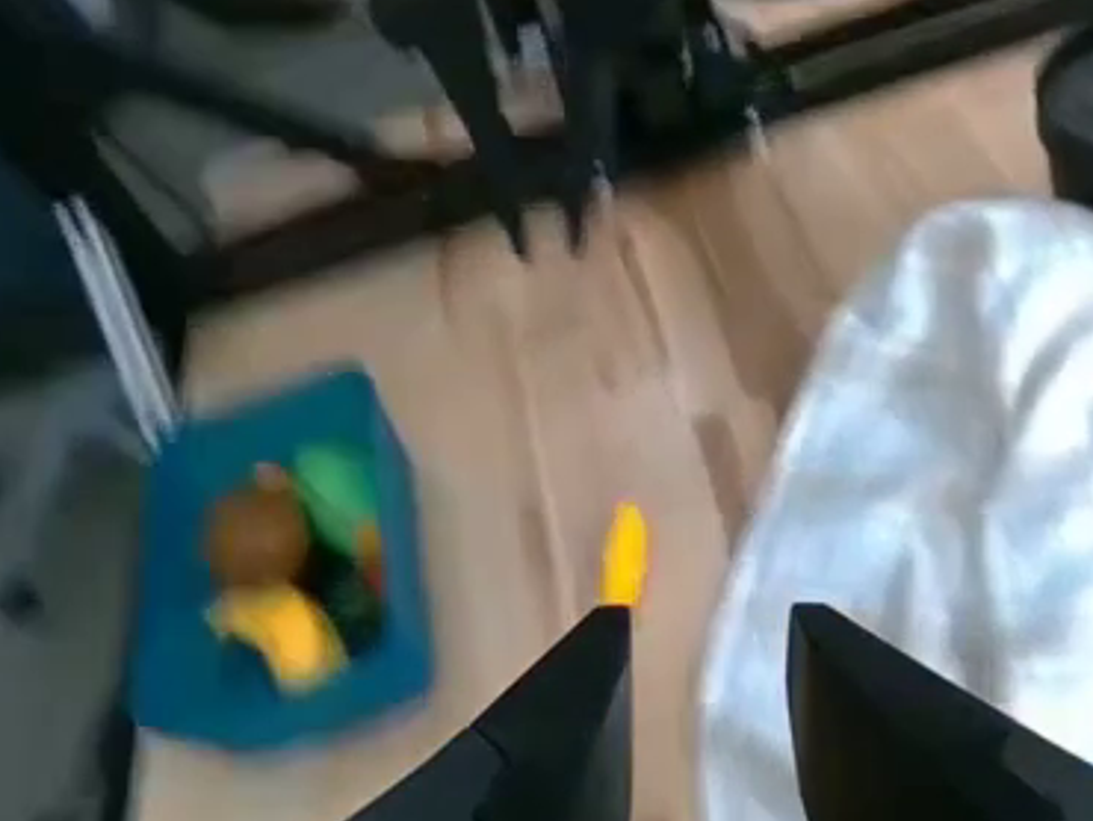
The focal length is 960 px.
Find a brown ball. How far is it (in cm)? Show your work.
Location: (252, 524)
Edge pixels: (252, 483), (260, 583)
Span in the image = √((260 − 252)² + (583 − 483)²) = 100 px
True span ≈ 5.0 cm
Depth = focal length × true span ÷ span in the image = 960 × 5.0 ÷ 100 = 48.0 cm
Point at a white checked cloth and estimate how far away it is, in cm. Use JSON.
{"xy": [1061, 491], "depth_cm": 41.9}
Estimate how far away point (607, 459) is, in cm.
52.1
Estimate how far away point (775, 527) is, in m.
0.47
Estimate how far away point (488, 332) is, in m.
0.60
